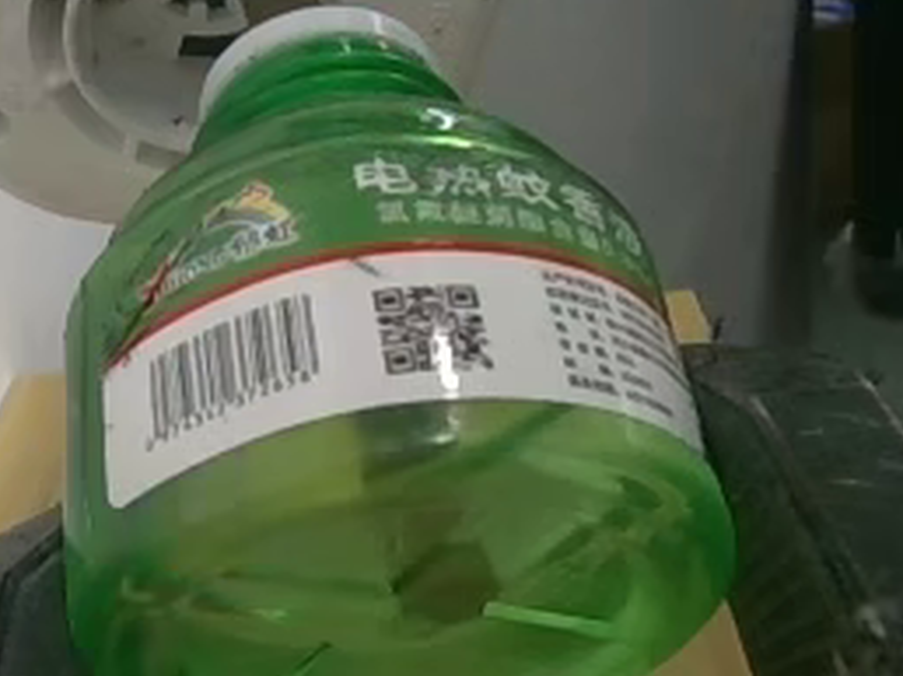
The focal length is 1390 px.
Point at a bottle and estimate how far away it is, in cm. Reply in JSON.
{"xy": [397, 499], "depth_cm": 7.5}
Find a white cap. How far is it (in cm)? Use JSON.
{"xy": [327, 19], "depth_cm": 10.6}
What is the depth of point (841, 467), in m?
0.075
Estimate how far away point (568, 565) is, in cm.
8.3
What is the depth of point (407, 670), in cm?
8.9
